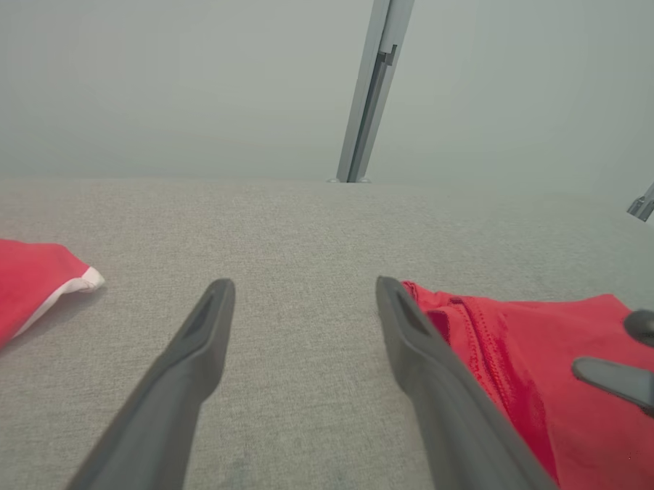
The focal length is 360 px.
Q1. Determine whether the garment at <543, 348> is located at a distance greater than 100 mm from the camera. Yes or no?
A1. yes

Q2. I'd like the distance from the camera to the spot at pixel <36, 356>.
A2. 179 mm

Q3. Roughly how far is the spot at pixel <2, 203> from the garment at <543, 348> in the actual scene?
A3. 430 mm

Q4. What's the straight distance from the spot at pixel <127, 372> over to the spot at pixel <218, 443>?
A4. 64 mm

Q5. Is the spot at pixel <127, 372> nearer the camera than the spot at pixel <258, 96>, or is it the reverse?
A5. the spot at pixel <127, 372>

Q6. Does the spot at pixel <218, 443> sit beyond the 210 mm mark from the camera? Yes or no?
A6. no

